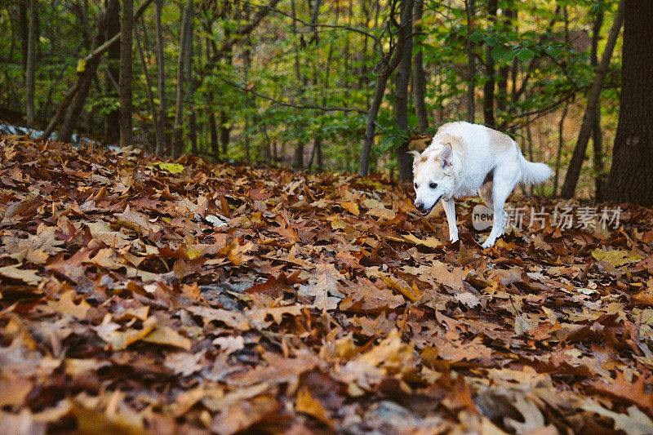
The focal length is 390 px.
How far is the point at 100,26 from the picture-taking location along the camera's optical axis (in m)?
6.59

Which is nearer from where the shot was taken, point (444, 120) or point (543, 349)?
point (543, 349)

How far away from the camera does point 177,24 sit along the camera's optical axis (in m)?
14.5

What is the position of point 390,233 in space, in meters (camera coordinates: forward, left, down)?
(3.46, -0.56, 0.14)

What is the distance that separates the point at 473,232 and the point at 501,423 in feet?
11.4

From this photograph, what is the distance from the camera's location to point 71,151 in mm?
4434

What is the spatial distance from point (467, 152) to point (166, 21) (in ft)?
34.4

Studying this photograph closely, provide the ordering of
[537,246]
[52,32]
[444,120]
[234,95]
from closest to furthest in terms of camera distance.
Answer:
[537,246], [444,120], [234,95], [52,32]

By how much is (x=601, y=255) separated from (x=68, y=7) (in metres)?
14.4

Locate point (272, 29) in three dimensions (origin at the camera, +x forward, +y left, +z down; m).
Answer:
(19.03, 2.63, -9.10)

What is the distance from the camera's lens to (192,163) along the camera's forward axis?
16.7 ft

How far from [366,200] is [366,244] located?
137 centimetres

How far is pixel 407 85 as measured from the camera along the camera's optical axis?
6590 millimetres

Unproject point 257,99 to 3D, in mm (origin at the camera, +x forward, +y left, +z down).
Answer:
(10078, 1770, -3016)

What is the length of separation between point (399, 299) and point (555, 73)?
827 cm

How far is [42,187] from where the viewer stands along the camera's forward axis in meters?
3.01

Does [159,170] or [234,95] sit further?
[234,95]

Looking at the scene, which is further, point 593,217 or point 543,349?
point 593,217

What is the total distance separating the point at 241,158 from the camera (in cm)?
1709

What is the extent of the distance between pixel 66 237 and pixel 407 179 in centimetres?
545

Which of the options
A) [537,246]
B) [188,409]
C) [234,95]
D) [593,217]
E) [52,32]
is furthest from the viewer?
[52,32]

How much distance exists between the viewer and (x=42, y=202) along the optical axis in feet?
8.69

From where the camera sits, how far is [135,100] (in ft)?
38.9
